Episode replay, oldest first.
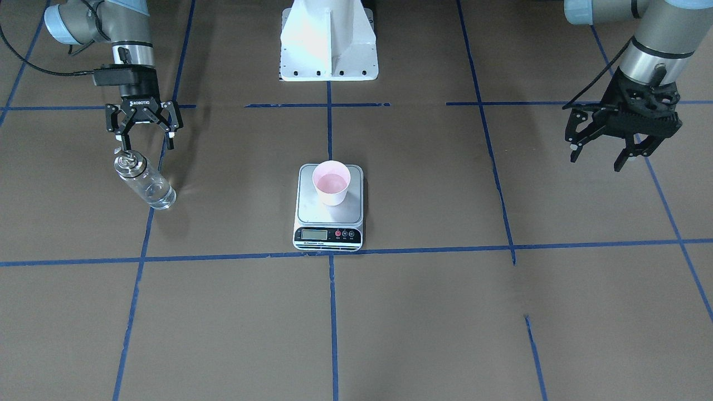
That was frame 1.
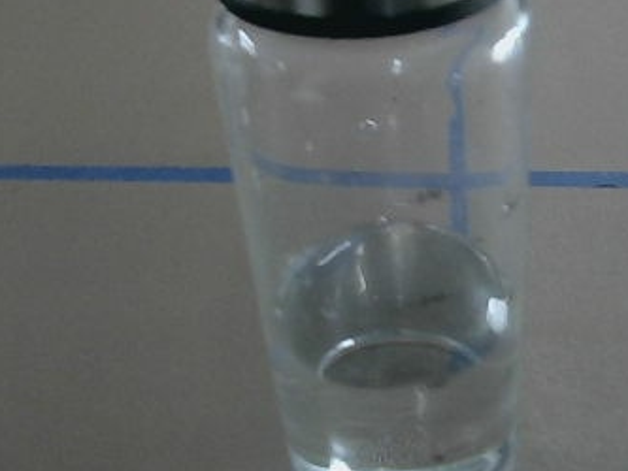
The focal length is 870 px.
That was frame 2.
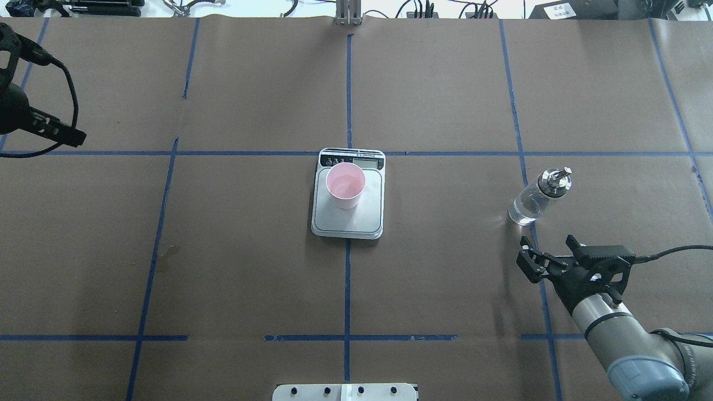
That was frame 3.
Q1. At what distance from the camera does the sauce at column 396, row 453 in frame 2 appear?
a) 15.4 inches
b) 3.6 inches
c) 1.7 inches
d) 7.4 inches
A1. d) 7.4 inches

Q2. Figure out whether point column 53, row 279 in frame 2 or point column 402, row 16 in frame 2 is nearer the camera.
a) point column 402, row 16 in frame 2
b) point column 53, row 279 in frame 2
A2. a) point column 402, row 16 in frame 2

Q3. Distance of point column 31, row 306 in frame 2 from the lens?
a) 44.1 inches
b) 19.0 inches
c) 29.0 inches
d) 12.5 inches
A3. d) 12.5 inches

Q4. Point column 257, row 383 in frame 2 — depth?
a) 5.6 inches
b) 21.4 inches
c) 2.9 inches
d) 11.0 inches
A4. d) 11.0 inches

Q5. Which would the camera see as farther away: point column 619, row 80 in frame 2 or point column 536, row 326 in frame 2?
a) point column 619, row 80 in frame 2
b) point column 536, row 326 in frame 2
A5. a) point column 619, row 80 in frame 2

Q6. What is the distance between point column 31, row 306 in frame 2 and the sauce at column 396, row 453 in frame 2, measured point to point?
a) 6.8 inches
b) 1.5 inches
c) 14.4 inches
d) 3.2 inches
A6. a) 6.8 inches

